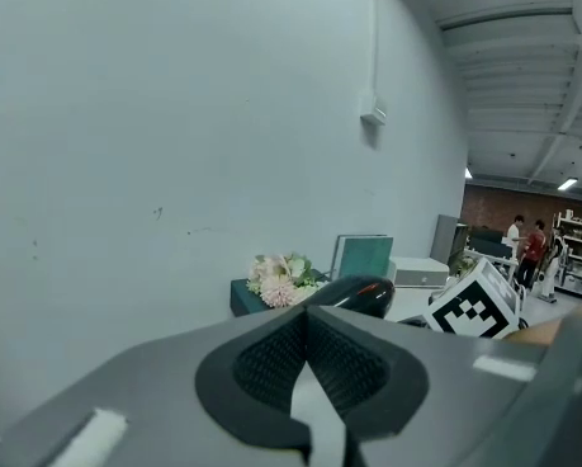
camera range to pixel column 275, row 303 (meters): 0.332
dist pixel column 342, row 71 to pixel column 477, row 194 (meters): 6.879
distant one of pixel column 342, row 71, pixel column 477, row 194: pixel column 477, row 194
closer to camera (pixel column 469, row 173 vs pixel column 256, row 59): pixel column 256, row 59
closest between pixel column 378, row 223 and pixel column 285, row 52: pixel column 285, row 52
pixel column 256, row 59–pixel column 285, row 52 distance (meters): 0.083
